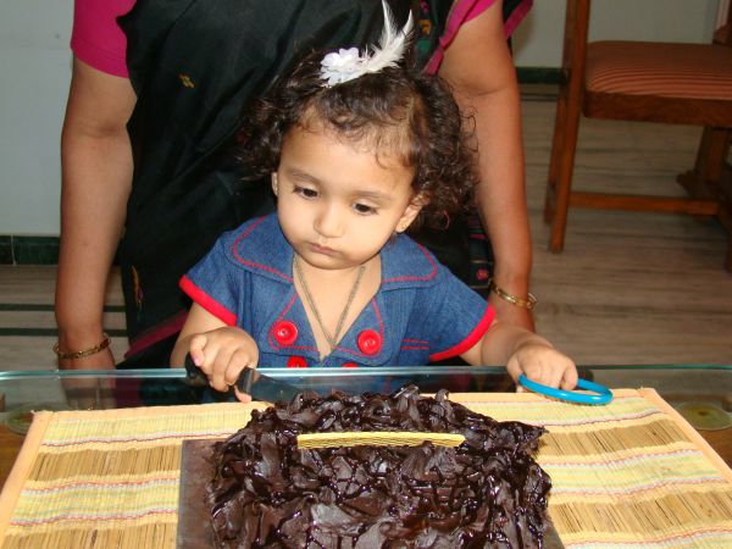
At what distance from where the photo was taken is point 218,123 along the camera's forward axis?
1249 millimetres

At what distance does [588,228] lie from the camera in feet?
10.9

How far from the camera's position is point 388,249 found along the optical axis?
1210mm

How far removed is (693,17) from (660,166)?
1305mm

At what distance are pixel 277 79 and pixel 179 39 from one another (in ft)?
0.46

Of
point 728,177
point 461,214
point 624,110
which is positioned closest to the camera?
point 461,214

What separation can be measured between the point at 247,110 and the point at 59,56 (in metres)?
1.32

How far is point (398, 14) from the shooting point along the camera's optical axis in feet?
4.00

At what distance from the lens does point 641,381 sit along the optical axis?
39.9 inches

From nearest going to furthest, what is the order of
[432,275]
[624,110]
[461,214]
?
1. [432,275]
2. [461,214]
3. [624,110]

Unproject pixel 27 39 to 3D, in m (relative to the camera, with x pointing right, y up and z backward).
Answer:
(-0.84, 0.59, -2.31)

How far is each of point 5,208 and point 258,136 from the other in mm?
1629

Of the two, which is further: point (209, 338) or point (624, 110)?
point (624, 110)

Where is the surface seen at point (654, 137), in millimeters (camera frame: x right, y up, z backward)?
(1342, 639, -4305)

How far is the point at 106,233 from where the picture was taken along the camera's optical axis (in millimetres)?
1304

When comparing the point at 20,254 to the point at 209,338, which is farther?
the point at 20,254

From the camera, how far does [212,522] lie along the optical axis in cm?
71

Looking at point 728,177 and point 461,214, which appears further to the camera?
point 728,177

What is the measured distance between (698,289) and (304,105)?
83.1 inches

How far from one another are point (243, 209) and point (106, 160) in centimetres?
20

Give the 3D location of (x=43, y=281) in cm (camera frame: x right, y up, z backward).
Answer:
(-92, -2, -264)

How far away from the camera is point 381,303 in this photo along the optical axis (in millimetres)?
1180

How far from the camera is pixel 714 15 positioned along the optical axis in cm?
473
